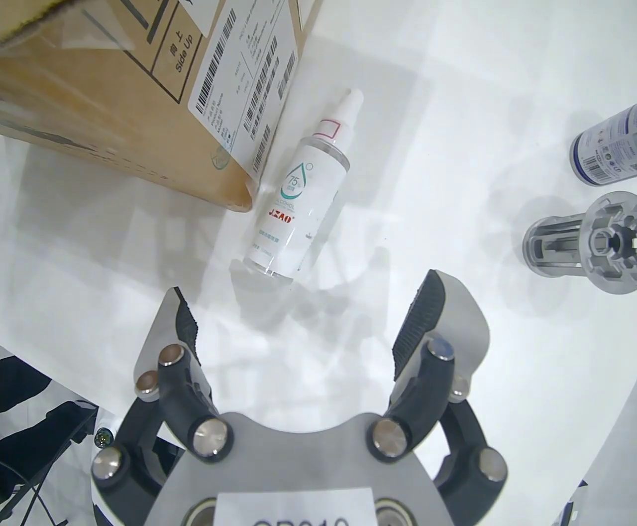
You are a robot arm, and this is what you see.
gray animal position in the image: gray animal not found
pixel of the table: (447, 75)
